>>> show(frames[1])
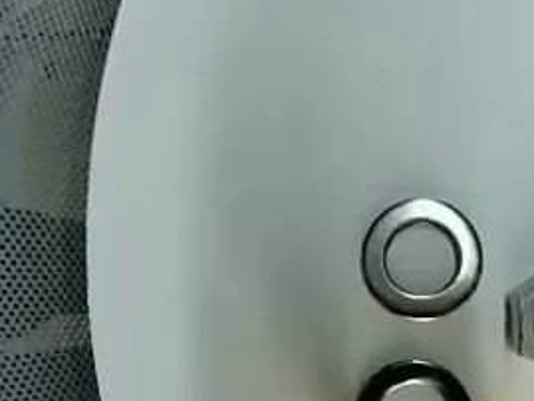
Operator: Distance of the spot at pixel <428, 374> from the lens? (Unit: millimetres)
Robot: about 112 mm
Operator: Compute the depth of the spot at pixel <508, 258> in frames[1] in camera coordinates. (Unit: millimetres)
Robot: about 112 mm
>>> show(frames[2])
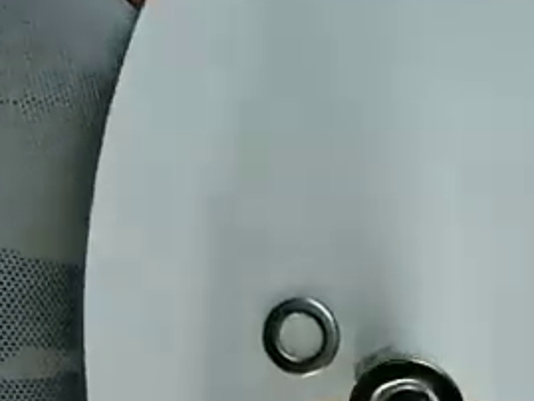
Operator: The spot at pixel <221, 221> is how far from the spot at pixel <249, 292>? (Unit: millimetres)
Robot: about 40 mm
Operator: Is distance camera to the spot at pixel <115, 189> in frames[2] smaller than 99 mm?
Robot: nope
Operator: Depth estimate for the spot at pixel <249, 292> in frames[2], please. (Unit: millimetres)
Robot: about 206 mm
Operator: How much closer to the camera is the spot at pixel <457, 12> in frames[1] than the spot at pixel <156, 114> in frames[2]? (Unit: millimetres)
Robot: 118 mm
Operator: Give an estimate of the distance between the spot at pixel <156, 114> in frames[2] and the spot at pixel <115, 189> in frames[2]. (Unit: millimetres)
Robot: about 50 mm
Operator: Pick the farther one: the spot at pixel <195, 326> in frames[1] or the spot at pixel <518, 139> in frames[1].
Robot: the spot at pixel <195, 326> in frames[1]
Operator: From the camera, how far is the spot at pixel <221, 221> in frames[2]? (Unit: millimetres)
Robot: about 219 mm
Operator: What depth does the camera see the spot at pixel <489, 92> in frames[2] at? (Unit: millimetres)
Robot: about 210 mm
